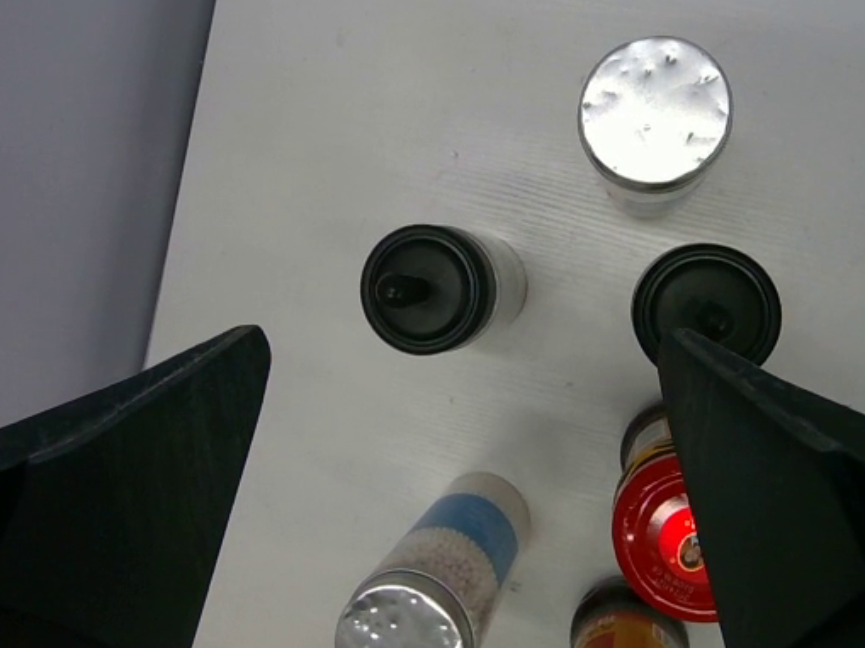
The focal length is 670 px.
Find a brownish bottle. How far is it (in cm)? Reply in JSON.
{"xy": [631, 631], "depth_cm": 33.0}
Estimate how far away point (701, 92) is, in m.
0.245
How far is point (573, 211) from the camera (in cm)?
40.3
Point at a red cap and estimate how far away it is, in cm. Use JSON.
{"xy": [665, 534], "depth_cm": 25.5}
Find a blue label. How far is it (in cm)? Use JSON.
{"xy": [478, 522], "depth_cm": 33.9}
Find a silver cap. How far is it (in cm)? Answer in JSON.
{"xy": [656, 118], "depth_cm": 24.9}
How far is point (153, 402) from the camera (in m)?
0.101
